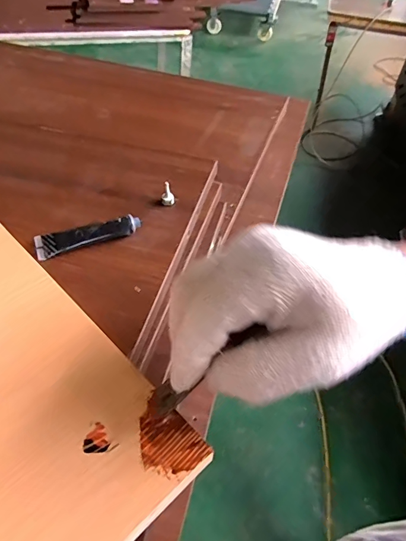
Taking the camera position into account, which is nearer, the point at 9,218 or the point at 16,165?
the point at 9,218

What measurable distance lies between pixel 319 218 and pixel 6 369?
204.2 centimetres

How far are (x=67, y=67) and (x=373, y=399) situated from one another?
1.48 m

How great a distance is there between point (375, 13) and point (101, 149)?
2.06 meters

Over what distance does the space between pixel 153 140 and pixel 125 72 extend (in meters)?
0.31

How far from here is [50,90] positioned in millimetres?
966

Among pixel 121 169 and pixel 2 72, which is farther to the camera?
pixel 2 72

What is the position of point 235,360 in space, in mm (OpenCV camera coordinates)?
(17, 47, 214)

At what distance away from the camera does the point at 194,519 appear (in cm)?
128.1

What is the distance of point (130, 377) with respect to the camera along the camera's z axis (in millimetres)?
267

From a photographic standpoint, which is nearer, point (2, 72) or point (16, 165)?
point (16, 165)

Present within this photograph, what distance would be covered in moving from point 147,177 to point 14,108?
0.68 metres

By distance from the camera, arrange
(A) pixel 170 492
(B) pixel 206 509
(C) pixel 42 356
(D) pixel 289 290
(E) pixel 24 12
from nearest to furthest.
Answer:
(D) pixel 289 290
(A) pixel 170 492
(C) pixel 42 356
(B) pixel 206 509
(E) pixel 24 12

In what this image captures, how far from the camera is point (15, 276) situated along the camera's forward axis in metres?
0.32

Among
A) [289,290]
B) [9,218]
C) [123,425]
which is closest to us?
[289,290]

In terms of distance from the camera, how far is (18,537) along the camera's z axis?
0.699 feet

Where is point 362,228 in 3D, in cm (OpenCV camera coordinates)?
(84.4, -22.1, 216.4)

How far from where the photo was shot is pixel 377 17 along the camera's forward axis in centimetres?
192.0

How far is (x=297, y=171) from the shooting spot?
7.064 ft

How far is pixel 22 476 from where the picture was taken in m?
0.23

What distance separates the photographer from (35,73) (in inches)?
39.67

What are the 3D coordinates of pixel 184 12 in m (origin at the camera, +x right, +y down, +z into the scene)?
(-0.088, -1.222, 1.940)

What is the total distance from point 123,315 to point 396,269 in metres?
0.20
